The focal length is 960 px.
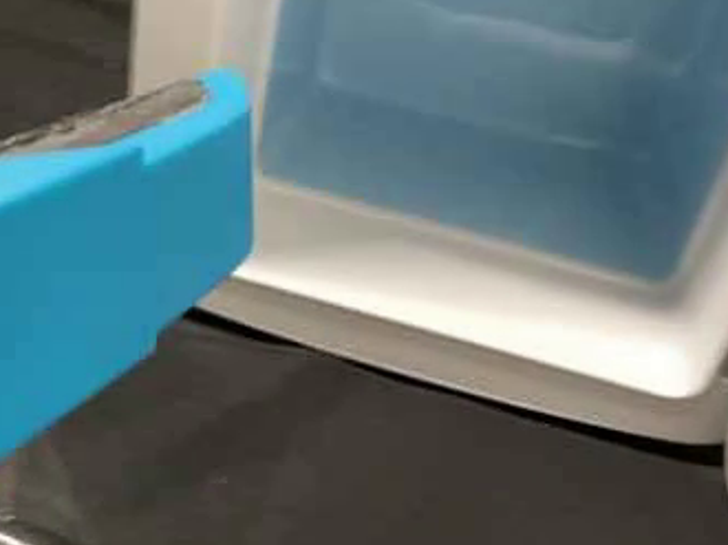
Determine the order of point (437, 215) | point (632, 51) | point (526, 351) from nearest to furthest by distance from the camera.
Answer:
point (526, 351) < point (437, 215) < point (632, 51)

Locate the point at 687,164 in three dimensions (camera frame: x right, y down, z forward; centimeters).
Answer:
(15.7, -5.3, 48.4)

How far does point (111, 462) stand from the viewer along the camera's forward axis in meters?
0.341

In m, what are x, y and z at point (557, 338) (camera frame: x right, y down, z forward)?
(0.079, 0.027, 0.405)

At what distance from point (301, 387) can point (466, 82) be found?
9.15 inches

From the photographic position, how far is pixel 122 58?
614mm

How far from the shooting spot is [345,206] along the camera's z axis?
458 millimetres

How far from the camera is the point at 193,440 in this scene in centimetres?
35.7

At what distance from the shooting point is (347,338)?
15.83 inches

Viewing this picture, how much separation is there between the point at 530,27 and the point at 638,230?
0.413 ft

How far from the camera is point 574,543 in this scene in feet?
1.162

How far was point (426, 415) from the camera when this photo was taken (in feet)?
1.289

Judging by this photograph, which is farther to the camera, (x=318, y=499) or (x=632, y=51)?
(x=632, y=51)

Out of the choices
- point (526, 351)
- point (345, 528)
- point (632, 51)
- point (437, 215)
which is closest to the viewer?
point (345, 528)

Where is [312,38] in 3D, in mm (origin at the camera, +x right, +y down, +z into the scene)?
(-29, -130, 529)

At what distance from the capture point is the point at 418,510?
0.351 m

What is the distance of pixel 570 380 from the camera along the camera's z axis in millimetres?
393

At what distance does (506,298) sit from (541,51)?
175mm

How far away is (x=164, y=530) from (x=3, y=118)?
0.299 m

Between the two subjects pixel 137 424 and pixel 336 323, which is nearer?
pixel 137 424

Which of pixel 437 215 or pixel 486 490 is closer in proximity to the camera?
pixel 486 490

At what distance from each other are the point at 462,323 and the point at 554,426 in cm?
5.6

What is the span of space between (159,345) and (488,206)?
182 mm
